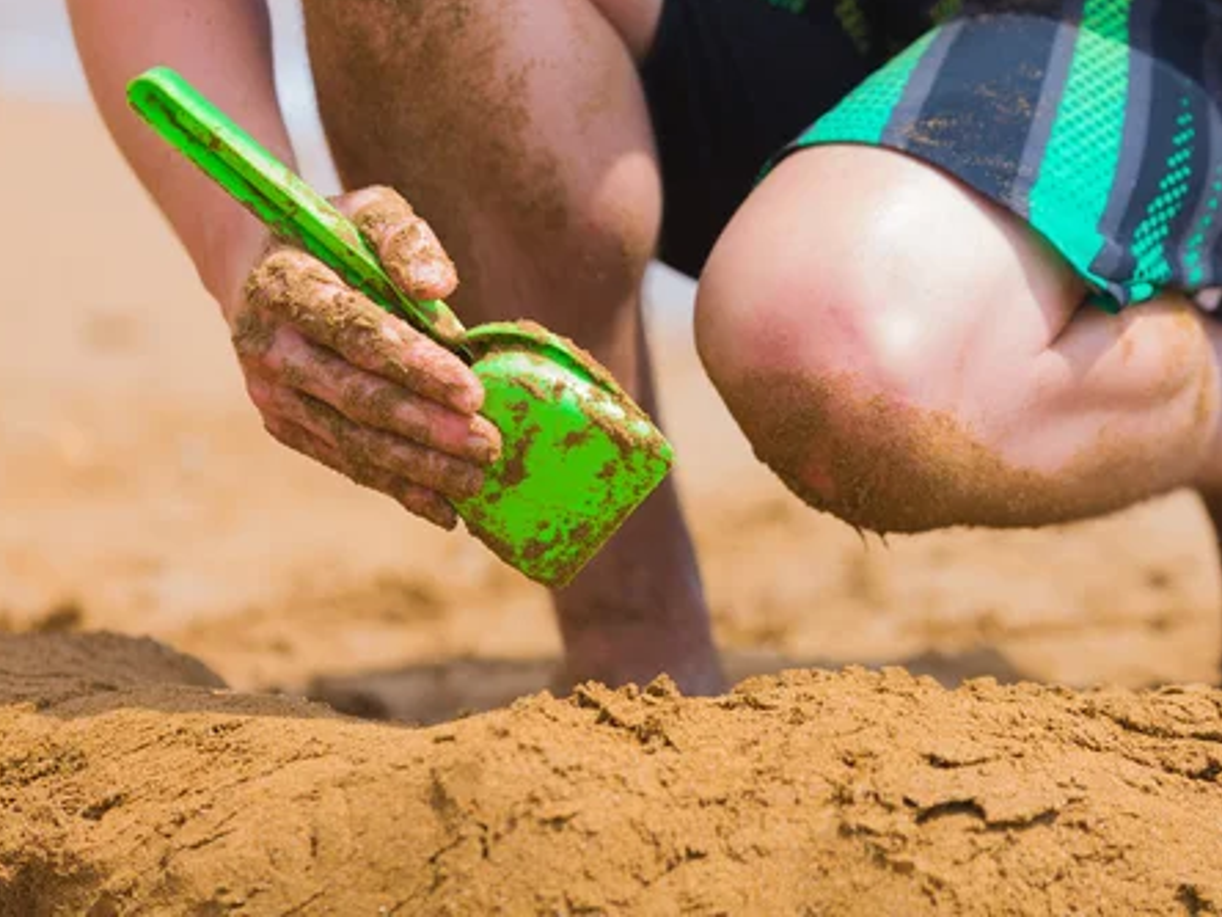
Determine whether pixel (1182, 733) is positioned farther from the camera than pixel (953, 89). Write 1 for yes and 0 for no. 0
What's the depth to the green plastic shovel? 40.4 inches
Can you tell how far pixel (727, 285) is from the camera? 44.6 inches
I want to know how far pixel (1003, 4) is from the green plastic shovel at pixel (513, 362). 13.2 inches
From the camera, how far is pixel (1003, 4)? 49.8 inches
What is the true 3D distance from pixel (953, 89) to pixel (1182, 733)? 11.8 inches
